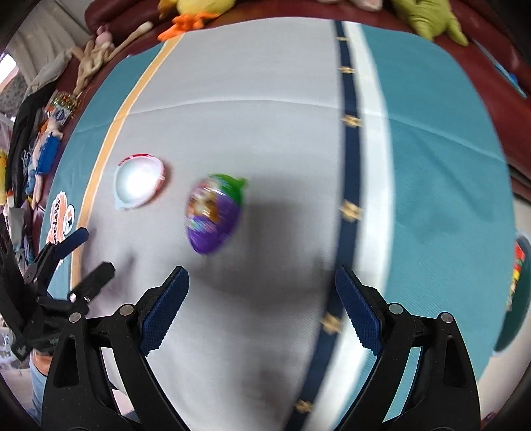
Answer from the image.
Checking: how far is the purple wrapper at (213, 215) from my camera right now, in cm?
Approximately 15.1 centimeters.
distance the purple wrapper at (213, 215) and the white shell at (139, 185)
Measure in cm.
Approximately 9.8 centimeters.
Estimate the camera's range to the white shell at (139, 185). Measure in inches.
Approximately 7.1 inches.
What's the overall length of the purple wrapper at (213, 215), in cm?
Approximately 6.7 centimeters.
